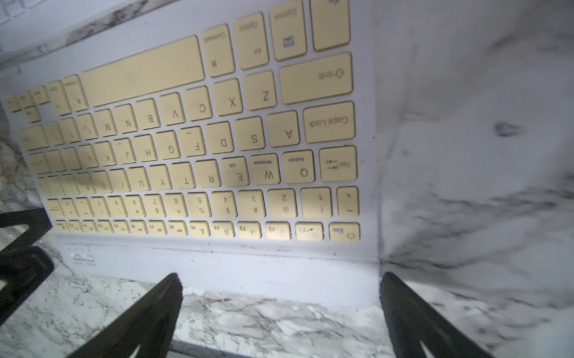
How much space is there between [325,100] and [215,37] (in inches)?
2.31

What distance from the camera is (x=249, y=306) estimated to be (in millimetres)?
133

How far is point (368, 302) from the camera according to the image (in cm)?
10.8

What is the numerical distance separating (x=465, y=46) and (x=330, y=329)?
5.64 inches

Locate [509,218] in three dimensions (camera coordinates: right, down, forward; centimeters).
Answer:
(9.4, 1.7, 8.2)

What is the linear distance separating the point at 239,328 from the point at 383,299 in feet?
0.336

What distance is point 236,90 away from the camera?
95 mm

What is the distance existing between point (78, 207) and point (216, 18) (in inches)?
6.46

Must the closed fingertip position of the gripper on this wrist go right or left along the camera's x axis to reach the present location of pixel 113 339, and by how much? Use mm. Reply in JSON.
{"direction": "left", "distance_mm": 52}

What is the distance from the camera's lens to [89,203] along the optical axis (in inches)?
5.80

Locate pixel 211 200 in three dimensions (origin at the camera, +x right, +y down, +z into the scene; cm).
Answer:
(-4.0, 1.4, 11.5)

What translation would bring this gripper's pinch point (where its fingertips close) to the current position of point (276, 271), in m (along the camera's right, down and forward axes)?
(-0.003, 0.001, 0.019)

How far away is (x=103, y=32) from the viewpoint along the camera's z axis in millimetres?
113

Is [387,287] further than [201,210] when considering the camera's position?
No

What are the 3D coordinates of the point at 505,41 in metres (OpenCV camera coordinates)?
(0.079, -0.044, 0.071)

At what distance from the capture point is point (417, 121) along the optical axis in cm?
8.4

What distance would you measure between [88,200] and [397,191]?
0.661ft

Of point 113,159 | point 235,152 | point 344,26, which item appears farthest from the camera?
point 113,159

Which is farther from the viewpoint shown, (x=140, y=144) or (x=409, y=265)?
(x=140, y=144)

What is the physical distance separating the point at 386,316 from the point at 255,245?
7.0 cm

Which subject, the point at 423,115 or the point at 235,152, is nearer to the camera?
the point at 423,115

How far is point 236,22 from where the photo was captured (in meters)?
0.090

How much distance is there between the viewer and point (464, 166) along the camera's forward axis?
0.271ft

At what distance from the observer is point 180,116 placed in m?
0.107

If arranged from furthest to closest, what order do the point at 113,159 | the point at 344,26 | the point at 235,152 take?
the point at 113,159 > the point at 235,152 > the point at 344,26

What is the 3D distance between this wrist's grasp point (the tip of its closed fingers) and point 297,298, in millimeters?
32

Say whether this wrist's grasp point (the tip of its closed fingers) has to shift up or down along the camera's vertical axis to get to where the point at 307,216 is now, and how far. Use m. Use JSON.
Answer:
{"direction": "up", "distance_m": 0.031}
